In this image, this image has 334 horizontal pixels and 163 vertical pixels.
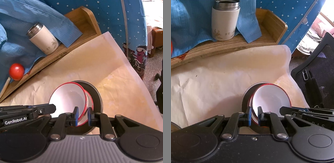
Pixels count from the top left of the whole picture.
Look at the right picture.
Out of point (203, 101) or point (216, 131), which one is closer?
point (216, 131)

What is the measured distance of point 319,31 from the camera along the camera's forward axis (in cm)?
158.5

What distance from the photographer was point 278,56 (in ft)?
0.905

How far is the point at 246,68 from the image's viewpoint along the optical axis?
28.0cm

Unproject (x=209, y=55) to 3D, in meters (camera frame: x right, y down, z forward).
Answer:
(-0.106, -0.066, 0.212)

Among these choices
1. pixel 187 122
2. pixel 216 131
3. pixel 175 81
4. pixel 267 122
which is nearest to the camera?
pixel 216 131

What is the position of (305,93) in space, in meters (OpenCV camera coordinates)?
(0.357, 0.081, 0.563)

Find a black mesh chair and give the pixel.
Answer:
(328, 77)

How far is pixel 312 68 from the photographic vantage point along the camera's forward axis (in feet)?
1.666

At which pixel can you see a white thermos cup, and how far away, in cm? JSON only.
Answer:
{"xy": [225, 21], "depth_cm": 17.4}

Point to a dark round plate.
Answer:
(246, 92)

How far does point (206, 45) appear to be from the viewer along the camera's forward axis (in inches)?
8.19

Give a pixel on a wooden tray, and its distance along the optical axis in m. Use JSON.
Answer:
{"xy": [273, 28], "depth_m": 0.270}

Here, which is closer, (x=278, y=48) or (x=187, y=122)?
(x=187, y=122)

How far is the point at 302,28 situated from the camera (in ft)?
1.070

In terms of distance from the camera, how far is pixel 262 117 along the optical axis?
0.343ft

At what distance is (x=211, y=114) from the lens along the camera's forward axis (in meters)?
0.203

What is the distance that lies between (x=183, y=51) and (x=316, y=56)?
2.041ft

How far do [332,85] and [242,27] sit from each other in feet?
1.685

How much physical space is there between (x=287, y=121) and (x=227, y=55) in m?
0.222

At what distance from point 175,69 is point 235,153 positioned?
0.284 meters
